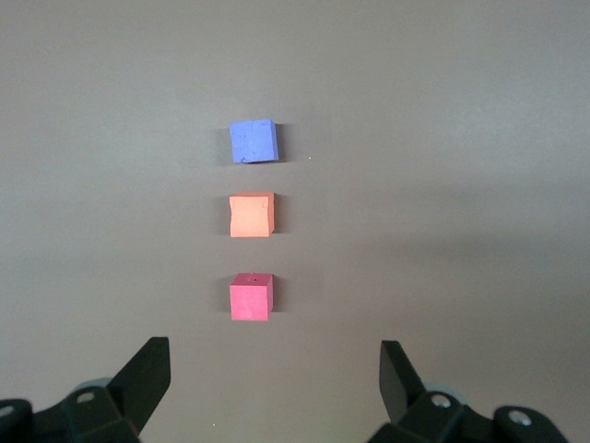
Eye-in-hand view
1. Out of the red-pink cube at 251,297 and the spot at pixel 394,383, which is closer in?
spot at pixel 394,383
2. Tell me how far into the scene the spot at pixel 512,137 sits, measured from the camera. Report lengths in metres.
0.551
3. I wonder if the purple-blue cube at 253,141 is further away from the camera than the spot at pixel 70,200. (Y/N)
N
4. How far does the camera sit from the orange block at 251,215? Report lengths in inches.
21.3
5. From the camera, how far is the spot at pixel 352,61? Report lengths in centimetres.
54.7
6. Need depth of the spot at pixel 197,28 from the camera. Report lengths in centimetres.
55.3
